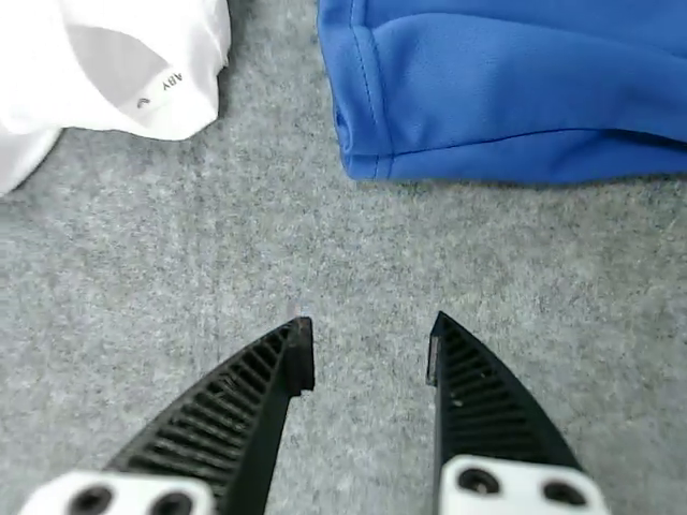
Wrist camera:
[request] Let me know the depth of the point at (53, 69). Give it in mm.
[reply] That's 168 millimeters.
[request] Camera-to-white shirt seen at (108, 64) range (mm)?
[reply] I'd estimate 187 millimeters.
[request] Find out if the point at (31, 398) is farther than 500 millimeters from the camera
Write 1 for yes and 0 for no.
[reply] 0
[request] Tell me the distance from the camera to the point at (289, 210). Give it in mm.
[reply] It's about 210 millimeters away.
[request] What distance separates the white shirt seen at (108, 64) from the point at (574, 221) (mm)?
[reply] It comes to 194 millimeters.
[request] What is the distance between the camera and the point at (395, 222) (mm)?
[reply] That's 207 millimeters.
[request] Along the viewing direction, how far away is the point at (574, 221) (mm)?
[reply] Somewhere near 202 millimeters.
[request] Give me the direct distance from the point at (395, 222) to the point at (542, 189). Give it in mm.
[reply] About 61 millimeters apart.
